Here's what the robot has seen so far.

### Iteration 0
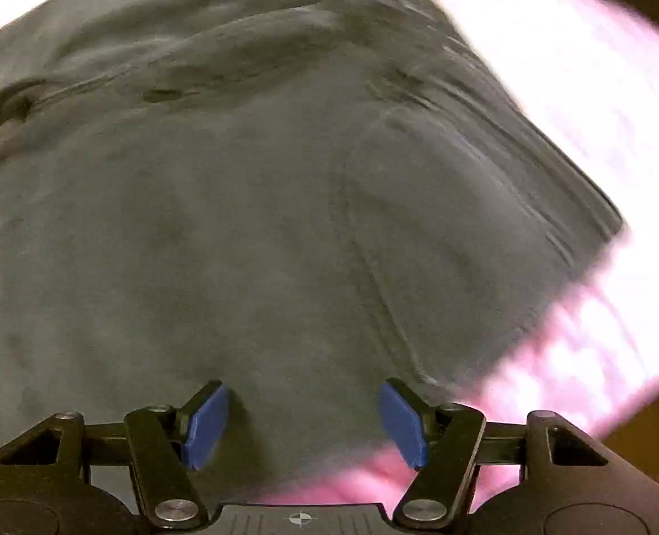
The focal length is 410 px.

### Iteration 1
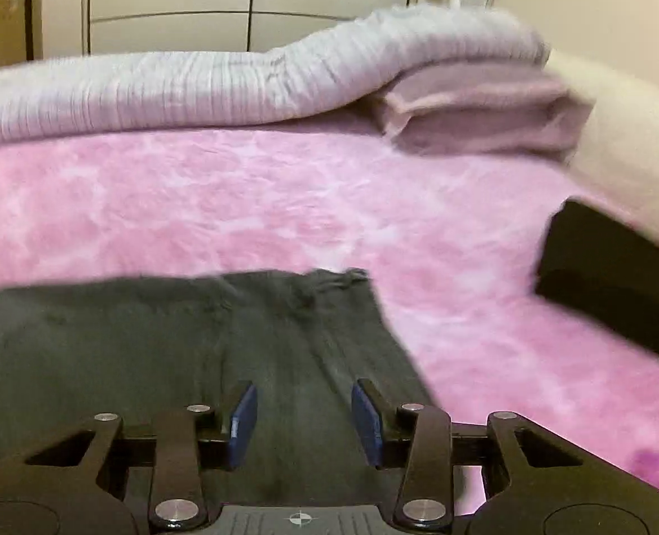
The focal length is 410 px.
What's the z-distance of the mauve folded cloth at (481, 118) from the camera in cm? Its depth is about 68.8 cm.
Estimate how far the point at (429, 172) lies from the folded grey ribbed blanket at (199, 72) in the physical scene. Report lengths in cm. Straight line: 44.5 cm.
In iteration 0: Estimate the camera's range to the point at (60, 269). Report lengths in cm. Maybe 16.6 cm.
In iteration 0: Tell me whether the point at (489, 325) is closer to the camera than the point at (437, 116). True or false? True
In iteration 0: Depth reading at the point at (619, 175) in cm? 19.6 cm.
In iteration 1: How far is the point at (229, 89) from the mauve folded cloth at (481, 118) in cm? ~44.8 cm
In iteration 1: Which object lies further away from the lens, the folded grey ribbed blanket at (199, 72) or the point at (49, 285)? The folded grey ribbed blanket at (199, 72), I'd say.
